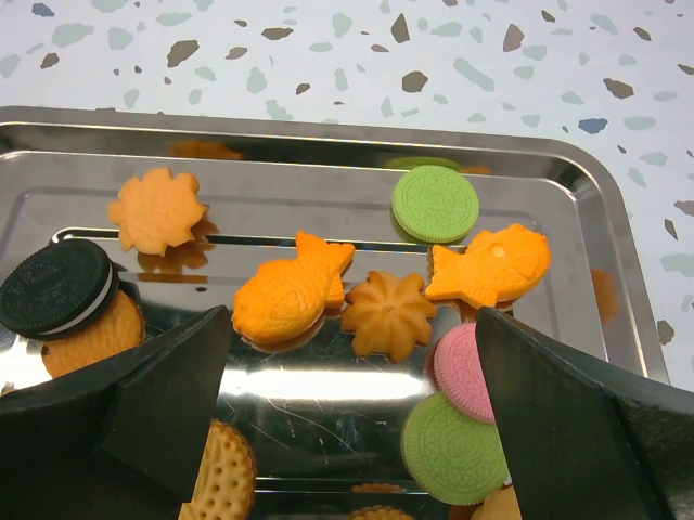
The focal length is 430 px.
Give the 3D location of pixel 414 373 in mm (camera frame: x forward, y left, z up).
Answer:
(187, -26, -47)

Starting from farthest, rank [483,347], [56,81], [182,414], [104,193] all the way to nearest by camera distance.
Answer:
[56,81] > [104,193] > [483,347] > [182,414]

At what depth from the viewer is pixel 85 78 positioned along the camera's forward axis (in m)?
0.24

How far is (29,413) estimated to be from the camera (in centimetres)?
5.9

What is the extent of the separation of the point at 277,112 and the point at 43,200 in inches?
5.00

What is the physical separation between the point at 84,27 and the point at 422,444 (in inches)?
11.85

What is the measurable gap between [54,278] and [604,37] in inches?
13.94

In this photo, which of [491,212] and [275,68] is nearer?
[491,212]

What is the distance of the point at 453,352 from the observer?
180mm

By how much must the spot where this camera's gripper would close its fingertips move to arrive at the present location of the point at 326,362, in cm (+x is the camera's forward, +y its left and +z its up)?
(3.8, 1.1, -2.4)

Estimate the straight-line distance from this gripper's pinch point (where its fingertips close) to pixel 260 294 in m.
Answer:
0.05

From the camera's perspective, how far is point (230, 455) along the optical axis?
0.16m

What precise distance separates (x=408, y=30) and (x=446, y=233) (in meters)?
0.15

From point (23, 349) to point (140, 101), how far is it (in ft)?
0.47

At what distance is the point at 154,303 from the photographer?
0.19 m

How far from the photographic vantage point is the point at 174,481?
4.13 inches

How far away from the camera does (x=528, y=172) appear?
0.767 feet

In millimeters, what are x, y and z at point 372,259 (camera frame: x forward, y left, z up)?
(209, -8, 3)

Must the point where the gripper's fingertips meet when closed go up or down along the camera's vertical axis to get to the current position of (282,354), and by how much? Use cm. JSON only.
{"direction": "down", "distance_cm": 2.1}

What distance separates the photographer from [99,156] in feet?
0.72

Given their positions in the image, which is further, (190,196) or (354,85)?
(354,85)

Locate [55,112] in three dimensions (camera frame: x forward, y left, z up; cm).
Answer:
(21.7, 15.5, 8.0)

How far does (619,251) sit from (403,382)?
0.13 meters

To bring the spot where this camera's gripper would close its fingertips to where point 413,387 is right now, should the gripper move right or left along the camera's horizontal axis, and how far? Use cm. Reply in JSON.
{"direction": "right", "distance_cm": 2.7}

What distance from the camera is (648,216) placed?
232 mm

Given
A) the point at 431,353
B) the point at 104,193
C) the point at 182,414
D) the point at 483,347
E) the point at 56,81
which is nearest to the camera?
the point at 182,414

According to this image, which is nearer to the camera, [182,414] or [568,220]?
[182,414]
